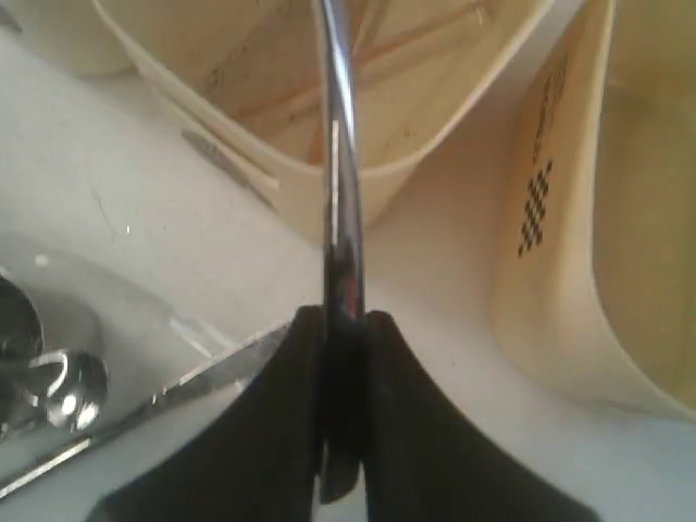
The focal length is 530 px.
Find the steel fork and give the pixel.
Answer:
[339, 163]

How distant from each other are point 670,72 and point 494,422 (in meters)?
0.276

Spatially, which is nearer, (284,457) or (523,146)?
(284,457)

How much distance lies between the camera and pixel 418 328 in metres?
0.339

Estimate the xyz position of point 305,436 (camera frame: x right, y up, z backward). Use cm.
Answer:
(-0.6, -2.8, -7.6)

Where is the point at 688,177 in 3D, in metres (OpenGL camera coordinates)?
(0.239, 0.042, -0.378)

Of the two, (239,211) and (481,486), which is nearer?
(481,486)

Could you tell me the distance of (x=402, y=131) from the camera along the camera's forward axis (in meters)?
0.374

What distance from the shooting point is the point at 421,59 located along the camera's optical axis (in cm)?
39.2

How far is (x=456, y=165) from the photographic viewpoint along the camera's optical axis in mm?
376

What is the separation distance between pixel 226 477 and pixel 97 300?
29.5cm

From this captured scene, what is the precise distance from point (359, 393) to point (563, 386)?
242mm

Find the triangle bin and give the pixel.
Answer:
[435,143]

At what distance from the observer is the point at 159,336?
321 mm

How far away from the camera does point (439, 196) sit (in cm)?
36.8

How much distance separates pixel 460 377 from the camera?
331mm

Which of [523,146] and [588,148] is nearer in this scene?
[588,148]

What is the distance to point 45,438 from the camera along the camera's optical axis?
304mm

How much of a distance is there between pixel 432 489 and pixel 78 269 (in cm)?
32.2
